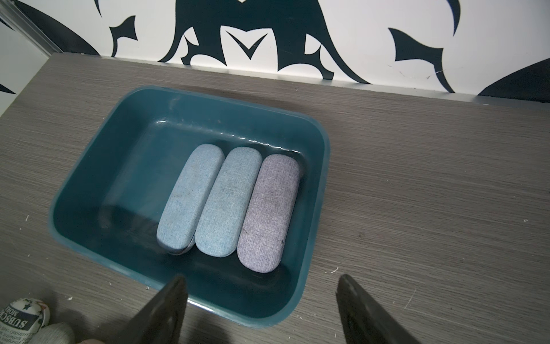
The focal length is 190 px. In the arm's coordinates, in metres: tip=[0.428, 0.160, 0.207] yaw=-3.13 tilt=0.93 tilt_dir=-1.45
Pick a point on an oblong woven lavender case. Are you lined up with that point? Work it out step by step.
Oblong woven lavender case: pixel (260, 246)
Spot straight below the gripper: (283, 278)
Error right in the image ≈ -0.026 m
Error up in the image ≈ 0.033 m
Image right, in the arm's axes = (cos(yaw), sin(yaw)) = (cos(-3.13), sin(-3.13)) = (-1.000, -0.012)
Image up, in the arm's axes = (-sin(yaw), cos(yaw)) = (0.012, -1.000)
Move = error right × image right + error up × image up = -0.026 × (-1.000, -0.012) + 0.033 × (0.012, -1.000) = (0.026, -0.033) m
Target = tip + move = (0.428, 0.160) + (0.026, -0.033) = (0.454, 0.127) m
Distance to move = √(0.026² + (-0.033)²) = 0.042 m
Lined up (within 0.02 m)? 0.042 ≥ 0.02, so no
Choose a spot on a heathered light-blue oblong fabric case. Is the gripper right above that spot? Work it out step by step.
Heathered light-blue oblong fabric case: pixel (180, 216)
Spot straight below the gripper: (283, 278)
Error right in the image ≈ -0.139 m
Error up in the image ≈ 0.070 m
Image right, in the arm's axes = (cos(yaw), sin(yaw)) = (cos(-3.13), sin(-3.13)) = (-1.000, -0.012)
Image up, in the arm's axes = (-sin(yaw), cos(yaw)) = (0.012, -1.000)
Move = error right × image right + error up × image up = -0.139 × (-1.000, -0.012) + 0.070 × (0.012, -1.000) = (0.140, -0.068) m
Target = tip + move = (0.428, 0.160) + (0.140, -0.068) = (0.568, 0.092) m
Distance to move = √(0.140² + (-0.068)²) = 0.156 m
Lined up (within 0.02 m)? 0.156 ≥ 0.02, so no
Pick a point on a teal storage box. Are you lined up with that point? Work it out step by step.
Teal storage box: pixel (109, 201)
Spot straight below the gripper: (283, 278)
Error right in the image ≈ -0.281 m
Error up in the image ≈ 0.101 m
Image right, in the arm's axes = (cos(yaw), sin(yaw)) = (cos(-3.13), sin(-3.13)) = (-1.000, -0.012)
Image up, in the arm's axes = (-sin(yaw), cos(yaw)) = (0.012, -1.000)
Move = error right × image right + error up × image up = -0.281 × (-1.000, -0.012) + 0.101 × (0.012, -1.000) = (0.282, -0.098) m
Target = tip + move = (0.428, 0.160) + (0.282, -0.098) = (0.710, 0.062) m
Distance to move = √(0.282² + (-0.098)²) = 0.299 m
Lined up (within 0.02 m)? 0.299 ≥ 0.02, so no
